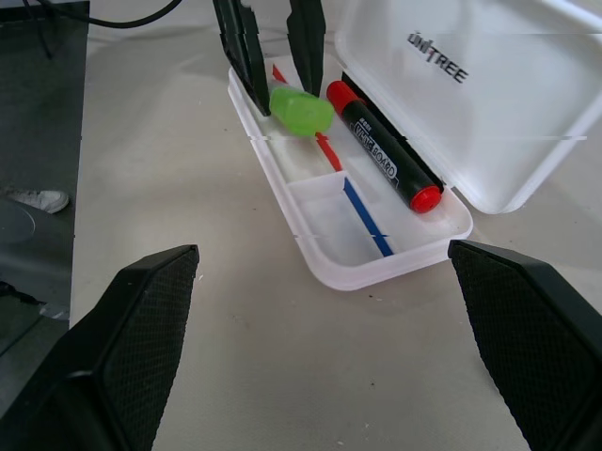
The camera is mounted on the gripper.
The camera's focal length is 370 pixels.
**gripper aperture needed for the red marker at <385, 158>?
Options: 18 mm | 34 mm**
18 mm

